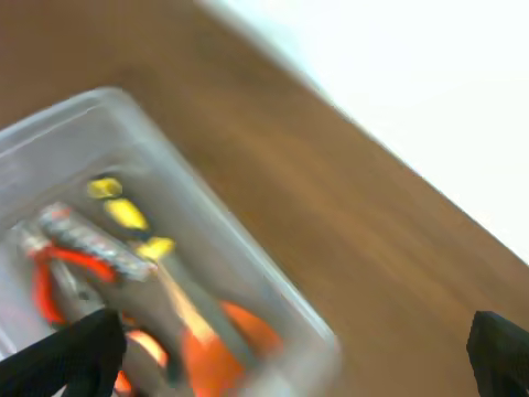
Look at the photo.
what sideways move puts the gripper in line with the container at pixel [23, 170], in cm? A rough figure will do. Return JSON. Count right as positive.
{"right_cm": -29}
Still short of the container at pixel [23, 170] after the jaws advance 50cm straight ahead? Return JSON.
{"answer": false}
